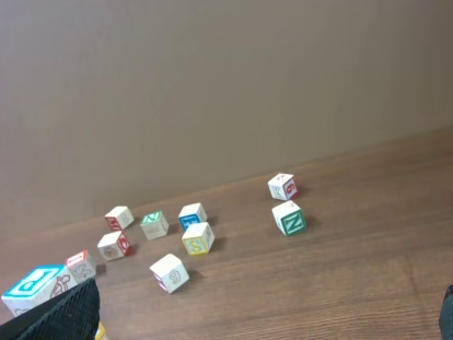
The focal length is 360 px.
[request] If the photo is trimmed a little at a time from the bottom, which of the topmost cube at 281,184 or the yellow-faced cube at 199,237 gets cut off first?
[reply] The yellow-faced cube.
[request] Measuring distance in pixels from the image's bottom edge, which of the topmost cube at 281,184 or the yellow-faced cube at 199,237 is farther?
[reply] The topmost cube.
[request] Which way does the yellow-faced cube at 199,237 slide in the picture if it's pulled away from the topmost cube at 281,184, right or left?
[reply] Left.
